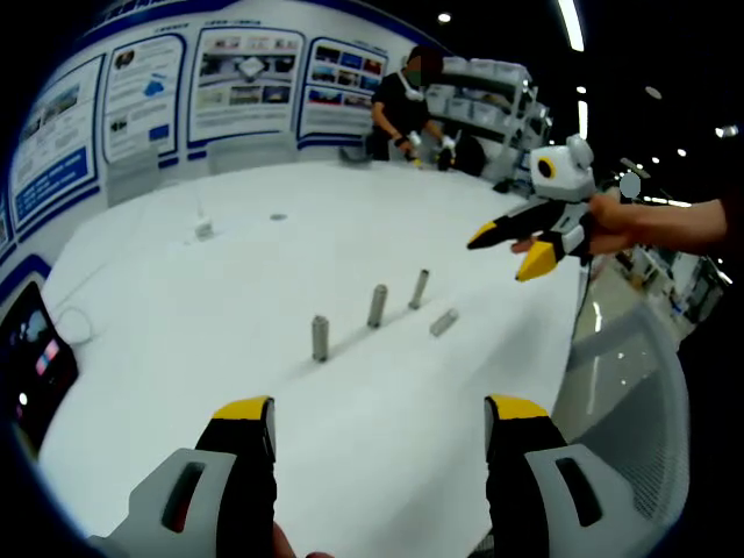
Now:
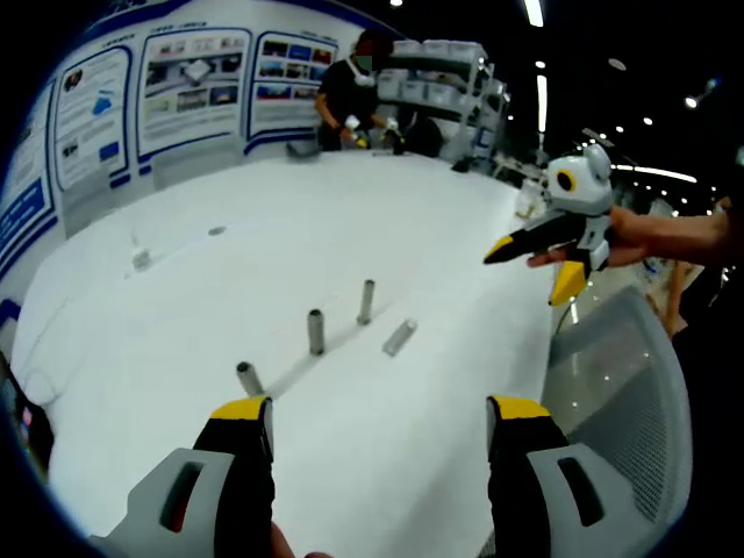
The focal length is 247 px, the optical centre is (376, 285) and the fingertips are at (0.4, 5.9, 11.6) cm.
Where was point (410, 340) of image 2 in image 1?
[452, 327]
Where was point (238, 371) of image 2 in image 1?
[313, 326]
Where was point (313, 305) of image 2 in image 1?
[378, 281]
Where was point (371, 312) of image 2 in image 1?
[421, 299]
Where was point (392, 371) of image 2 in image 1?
[436, 349]
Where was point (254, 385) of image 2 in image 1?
[322, 343]
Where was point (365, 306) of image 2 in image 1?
[418, 292]
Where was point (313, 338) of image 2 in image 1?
[373, 311]
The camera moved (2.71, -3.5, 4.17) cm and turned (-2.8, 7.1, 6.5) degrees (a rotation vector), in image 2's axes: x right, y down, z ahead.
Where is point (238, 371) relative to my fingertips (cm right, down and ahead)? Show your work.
Match in image 1: (313, 326)
Lens distortion: too large to triangulate
Estimated depth: about 15.2 cm
Right of the camera: about -10.0 cm
Down from the camera: about 6.3 cm
From the fingertips = (right, down, depth) - fingertips = (-10.0, 6.3, 15.2) - (0.4, 5.9, 11.6) = (-10.4, 0.4, 3.6) cm
Between the fingers? no
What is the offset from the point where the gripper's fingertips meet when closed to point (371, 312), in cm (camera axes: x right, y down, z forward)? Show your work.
Match in image 1: (421, 299)
Lens distortion: small
Without the rotation = (421, 299) rotated by (2.8, -7.1, -6.5) degrees = (391, 283)
Parallax in y = 283 - 312 = -29 px
Pixels from centre = 283 - 285 = -2 px
Depth = (focal length * move down - pixels from centre * move ahead) / parallax = (247 * (-3.5) - (-2) * 4.17) / (-29) = (-864.5 - (-8.34)) / (-29) = -856.16 / (-29) = 29.5 cm
Right of the camera = (x - centre x) * depth / focal length = (371 - 376) * 29.5 / 247 = -0.6 cm
Down from the camera = (y - centre y) * depth / focal length = (312 - 285) * 29.5 / 247 = 3.2 cm
From the fingertips = (right, down, depth) - fingertips = (-0.6, 3.2, 29.5) - (0.4, 5.9, 11.6) = (-1.0, -2.7, 17.9) cm
Between the fingers? no
